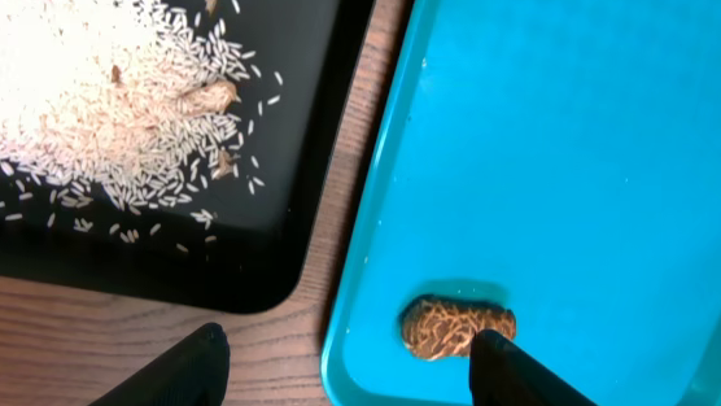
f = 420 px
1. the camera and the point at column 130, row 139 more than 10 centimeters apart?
Yep.
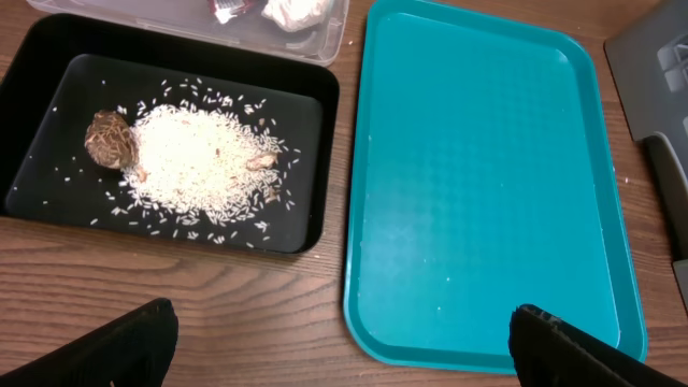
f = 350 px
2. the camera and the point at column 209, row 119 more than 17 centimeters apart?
Yep.
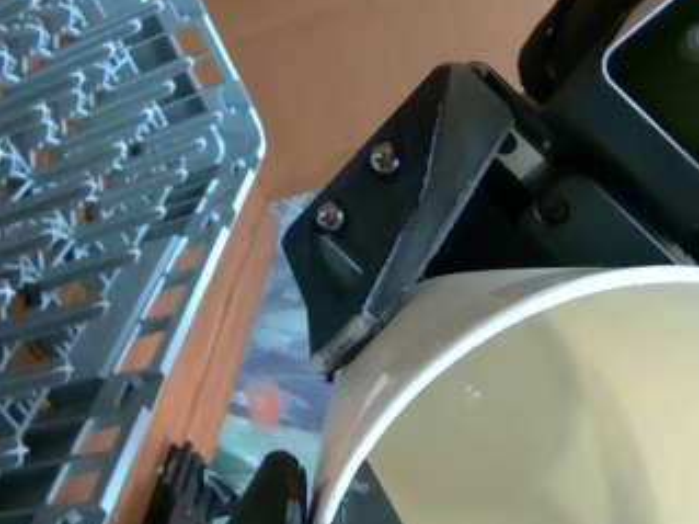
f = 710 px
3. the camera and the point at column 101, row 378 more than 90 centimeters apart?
Nope.
